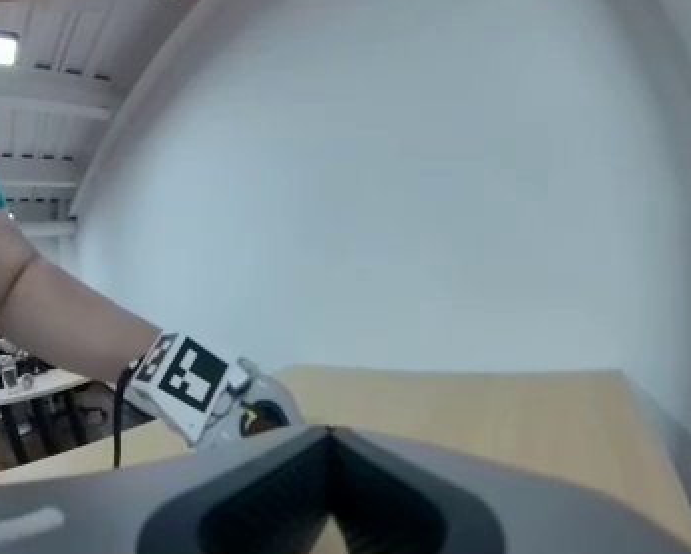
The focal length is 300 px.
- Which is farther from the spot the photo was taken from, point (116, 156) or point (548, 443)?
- Point (116, 156)
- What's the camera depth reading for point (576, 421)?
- 0.443 m
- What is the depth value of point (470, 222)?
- 0.696 m
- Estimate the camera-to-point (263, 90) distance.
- 1.020 m
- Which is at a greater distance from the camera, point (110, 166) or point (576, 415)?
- Point (110, 166)
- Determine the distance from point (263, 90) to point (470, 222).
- 0.894 m
